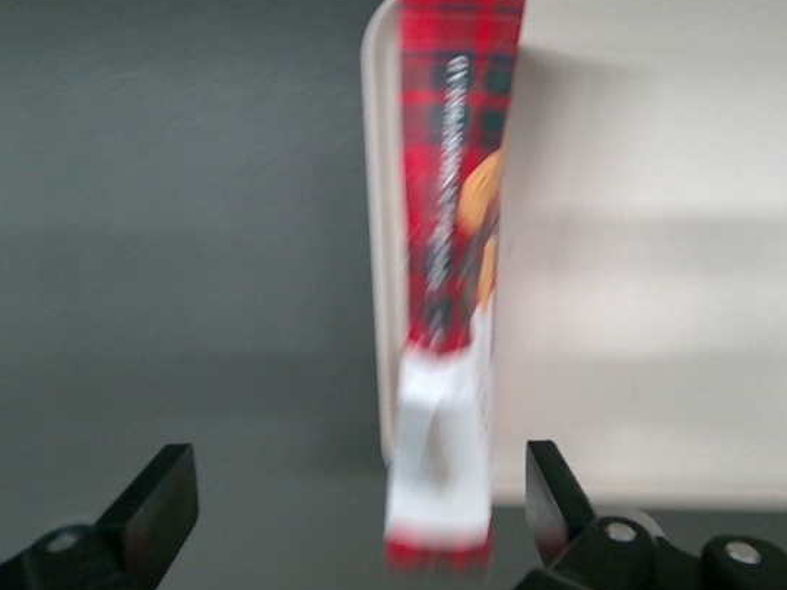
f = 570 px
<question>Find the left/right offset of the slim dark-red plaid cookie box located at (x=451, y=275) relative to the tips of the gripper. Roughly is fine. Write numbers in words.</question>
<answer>thirty millimetres to the right</answer>
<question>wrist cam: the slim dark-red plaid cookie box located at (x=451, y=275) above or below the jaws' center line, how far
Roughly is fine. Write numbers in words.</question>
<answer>forty-four millimetres up</answer>
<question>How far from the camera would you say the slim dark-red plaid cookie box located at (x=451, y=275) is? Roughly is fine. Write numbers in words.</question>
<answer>one hundred ninety-one millimetres</answer>
